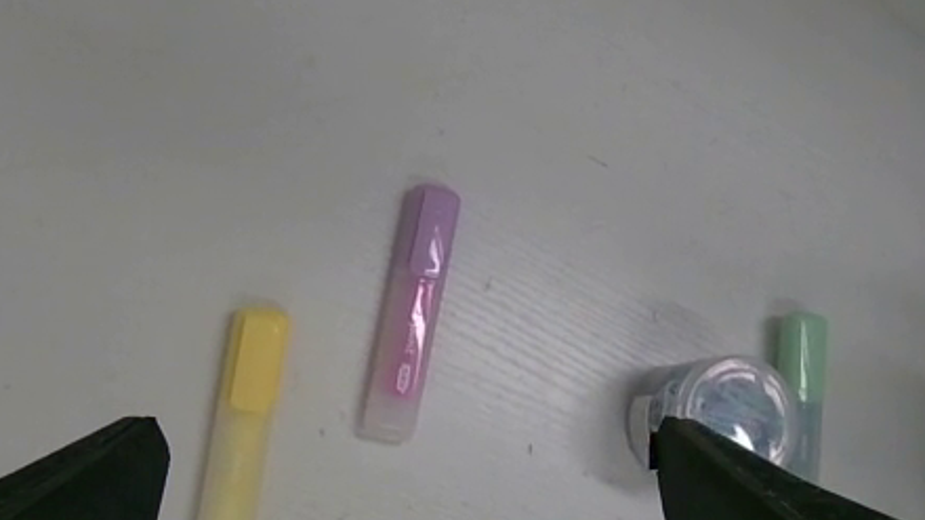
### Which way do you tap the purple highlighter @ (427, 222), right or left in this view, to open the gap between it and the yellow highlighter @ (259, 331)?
right

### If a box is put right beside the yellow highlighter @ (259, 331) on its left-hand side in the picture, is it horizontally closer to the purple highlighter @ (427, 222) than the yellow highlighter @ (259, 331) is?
no

